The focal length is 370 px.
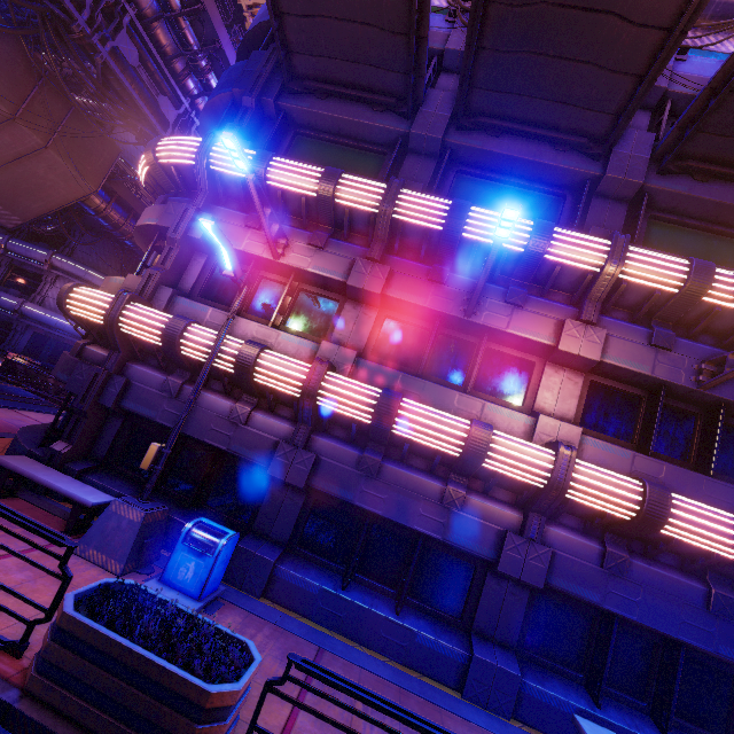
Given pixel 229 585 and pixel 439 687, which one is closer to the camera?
pixel 439 687

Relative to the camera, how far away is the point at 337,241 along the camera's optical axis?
9.29 m

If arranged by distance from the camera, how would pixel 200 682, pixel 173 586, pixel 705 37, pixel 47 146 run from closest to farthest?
pixel 200 682 < pixel 173 586 < pixel 705 37 < pixel 47 146

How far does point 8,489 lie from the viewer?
24.5 feet

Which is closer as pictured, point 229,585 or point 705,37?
point 229,585

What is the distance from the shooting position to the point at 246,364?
7.72 metres

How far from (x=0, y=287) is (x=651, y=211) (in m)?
44.9

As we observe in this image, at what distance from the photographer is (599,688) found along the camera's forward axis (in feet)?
22.0

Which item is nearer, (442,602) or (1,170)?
(442,602)

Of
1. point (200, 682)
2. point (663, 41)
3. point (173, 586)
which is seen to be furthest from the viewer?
point (663, 41)

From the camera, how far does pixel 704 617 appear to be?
6.67 metres

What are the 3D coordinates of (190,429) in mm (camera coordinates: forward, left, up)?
(8438, 4047, -1437)

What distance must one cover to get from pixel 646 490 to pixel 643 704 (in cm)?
423

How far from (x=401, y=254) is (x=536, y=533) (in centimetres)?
684

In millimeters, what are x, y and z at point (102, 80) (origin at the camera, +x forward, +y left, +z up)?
(16609, 11964, 12950)

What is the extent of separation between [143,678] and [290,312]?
7.56 m

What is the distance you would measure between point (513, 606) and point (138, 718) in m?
6.54

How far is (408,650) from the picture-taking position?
6.96 metres

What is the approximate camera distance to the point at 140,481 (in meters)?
8.79

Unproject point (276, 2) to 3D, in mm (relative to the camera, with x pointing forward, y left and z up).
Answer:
(8938, 2192, 8868)

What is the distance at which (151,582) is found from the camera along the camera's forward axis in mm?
6273

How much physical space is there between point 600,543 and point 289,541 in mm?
6373

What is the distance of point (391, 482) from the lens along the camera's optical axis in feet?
25.4
